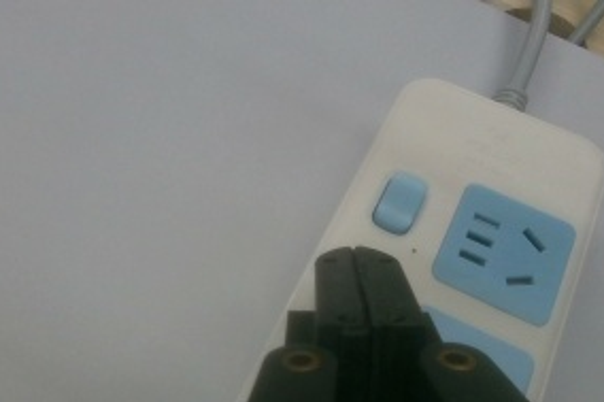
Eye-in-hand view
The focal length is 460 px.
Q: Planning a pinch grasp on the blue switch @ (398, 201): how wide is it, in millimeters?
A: About 13 mm
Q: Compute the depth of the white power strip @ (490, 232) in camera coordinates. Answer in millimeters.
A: About 137 mm
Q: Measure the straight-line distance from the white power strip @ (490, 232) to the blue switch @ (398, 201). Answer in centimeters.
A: About 2.9 cm
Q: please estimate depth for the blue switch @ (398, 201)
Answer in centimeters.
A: About 13.9 cm
